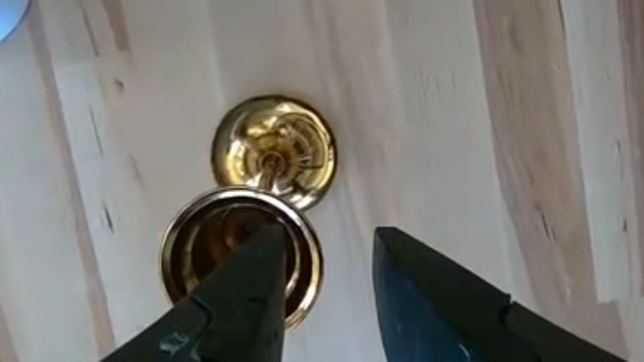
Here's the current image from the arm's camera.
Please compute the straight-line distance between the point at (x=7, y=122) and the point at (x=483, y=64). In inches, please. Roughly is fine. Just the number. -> 10
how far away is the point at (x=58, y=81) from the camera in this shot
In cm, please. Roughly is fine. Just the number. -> 29
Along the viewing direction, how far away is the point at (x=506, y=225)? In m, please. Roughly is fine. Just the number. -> 0.31
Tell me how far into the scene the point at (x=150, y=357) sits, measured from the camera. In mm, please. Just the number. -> 61
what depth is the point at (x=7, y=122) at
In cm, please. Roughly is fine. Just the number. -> 29
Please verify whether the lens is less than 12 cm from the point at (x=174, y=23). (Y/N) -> N
